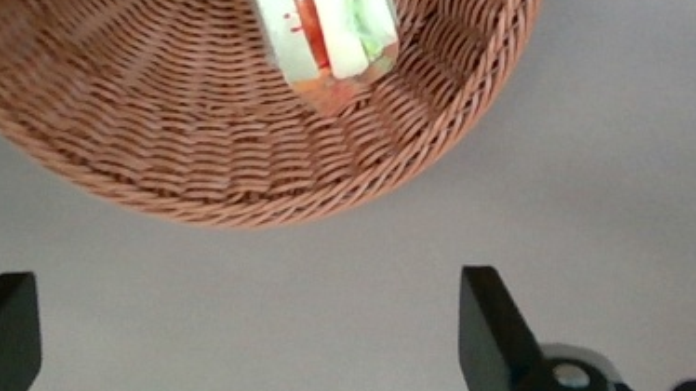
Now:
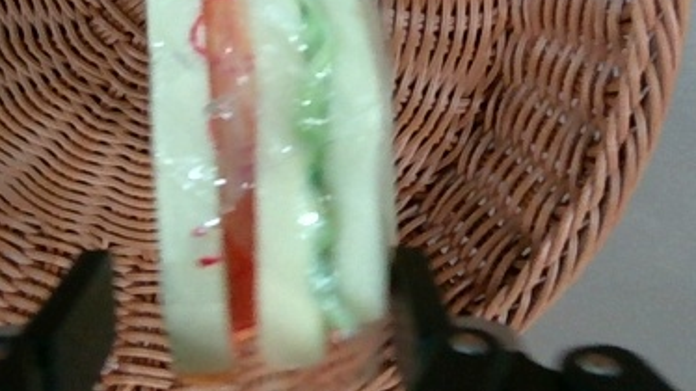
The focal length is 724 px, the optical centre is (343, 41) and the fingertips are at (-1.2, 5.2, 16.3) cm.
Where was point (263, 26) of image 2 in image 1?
out of view
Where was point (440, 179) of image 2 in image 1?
[427, 22]
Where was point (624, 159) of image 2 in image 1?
out of view
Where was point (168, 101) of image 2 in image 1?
out of view
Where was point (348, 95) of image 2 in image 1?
out of view
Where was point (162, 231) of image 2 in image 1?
[266, 20]
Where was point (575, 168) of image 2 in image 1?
out of view
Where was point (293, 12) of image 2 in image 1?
out of view
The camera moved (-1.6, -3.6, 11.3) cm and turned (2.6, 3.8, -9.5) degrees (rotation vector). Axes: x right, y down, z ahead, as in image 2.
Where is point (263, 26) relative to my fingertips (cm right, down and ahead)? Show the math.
In image 1: out of view, so can't triangulate
Estimated depth ≈ 15.3 cm
Right of the camera = (x - centre x) * depth / focal length = (263 - 343) * 15.3 / 724 = -1.7 cm
Down from the camera = (y - centre y) * depth / focal length = (26 - 41) * 15.3 / 724 = -0.3 cm
From the fingertips = (right, down, depth) - fingertips = (-1.7, -0.3, 15.3) - (-1.2, 5.2, 16.3) = (-0.5, -5.5, -1.0) cm
Between the fingers? no
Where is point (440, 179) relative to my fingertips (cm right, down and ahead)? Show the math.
In image 1: (427, 22)
Lens distortion: small
Corrected for the turn = (427, 22) rotated by (-2.6, -3.8, 9.5) degrees = (378, 65)
Parallax in y = 65 - 179 = -114 px
Pixels from centre = 65 - 41 = 24 px
Depth = (focal length * move down - pixels from centre * move ahead) / parallax = (724 * (-3.6) - 24 * 11.3) / (-114) = (-2606.4 - 271.2) / (-114) = -2877.6 / (-114) = 25.2 cm
Right of the camera = (x - centre x) * depth / focal length = (440 - 343) * 25.2 / 724 = 3.4 cm
Down from the camera = (y - centre y) * depth / focal length = (179 - 41) * 25.2 / 724 = 4.8 cm
From the fingertips = (right, down, depth) - fingertips = (3.4, 4.8, 25.2) - (-1.2, 5.2, 16.3) = (4.6, -0.4, 8.9) cm
Between the fingers? no
